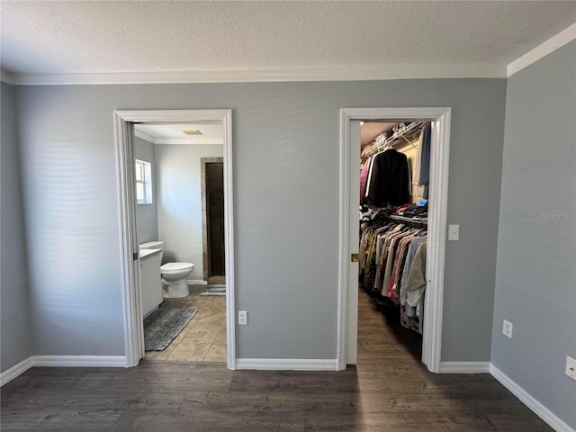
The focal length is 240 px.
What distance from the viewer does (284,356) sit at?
6.50 ft

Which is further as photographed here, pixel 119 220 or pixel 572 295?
pixel 119 220

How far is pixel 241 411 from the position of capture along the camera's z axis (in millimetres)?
1592

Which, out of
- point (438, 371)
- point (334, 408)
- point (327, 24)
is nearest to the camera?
point (327, 24)

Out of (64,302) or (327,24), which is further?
(64,302)

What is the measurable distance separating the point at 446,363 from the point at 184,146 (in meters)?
4.21

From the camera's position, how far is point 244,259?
1.95m

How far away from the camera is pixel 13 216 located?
74.4 inches

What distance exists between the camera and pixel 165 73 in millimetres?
1852

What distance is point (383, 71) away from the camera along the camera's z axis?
1794mm

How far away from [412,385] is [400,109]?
207 centimetres

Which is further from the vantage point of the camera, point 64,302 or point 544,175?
point 64,302

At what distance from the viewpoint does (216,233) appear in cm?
415

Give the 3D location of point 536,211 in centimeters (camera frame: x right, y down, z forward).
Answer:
(163, -3, 159)

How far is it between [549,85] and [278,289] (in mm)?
2256

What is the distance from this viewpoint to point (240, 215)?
193 centimetres

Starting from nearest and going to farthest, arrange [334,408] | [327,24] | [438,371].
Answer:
[327,24] → [334,408] → [438,371]

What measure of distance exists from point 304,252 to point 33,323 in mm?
2321

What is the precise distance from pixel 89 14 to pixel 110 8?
0.48 ft

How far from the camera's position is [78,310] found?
2.01 m

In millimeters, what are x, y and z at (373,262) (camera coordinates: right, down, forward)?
(1066, 581, 3041)

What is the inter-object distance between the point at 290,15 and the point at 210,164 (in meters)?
2.98

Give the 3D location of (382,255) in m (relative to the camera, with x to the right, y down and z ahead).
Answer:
(1.08, 0.45, 2.79)
